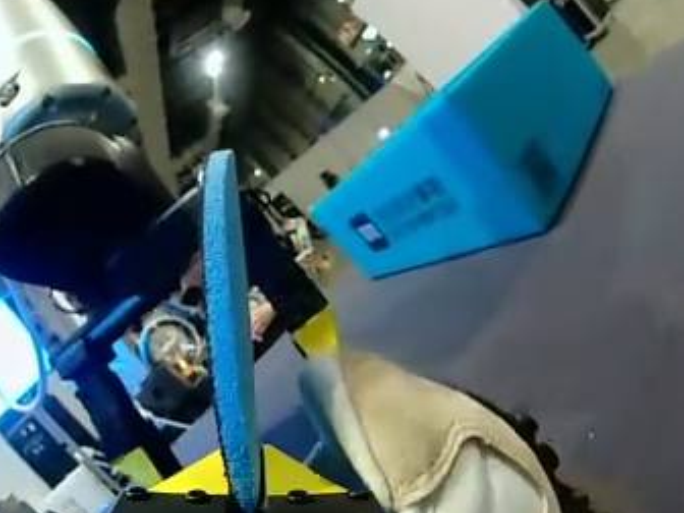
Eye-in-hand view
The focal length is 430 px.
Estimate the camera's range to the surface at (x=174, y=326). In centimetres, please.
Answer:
Somewhere near 298.0 centimetres.
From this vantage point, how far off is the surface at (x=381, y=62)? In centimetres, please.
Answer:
Approximately 685.6 centimetres.
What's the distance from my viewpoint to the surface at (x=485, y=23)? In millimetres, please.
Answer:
About 4927 millimetres.
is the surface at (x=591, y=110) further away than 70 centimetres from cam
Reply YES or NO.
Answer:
NO.
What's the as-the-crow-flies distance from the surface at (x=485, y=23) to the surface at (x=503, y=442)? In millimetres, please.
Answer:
Somewhere around 6105 millimetres.
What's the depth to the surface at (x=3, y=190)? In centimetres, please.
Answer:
Around 11.4 centimetres.
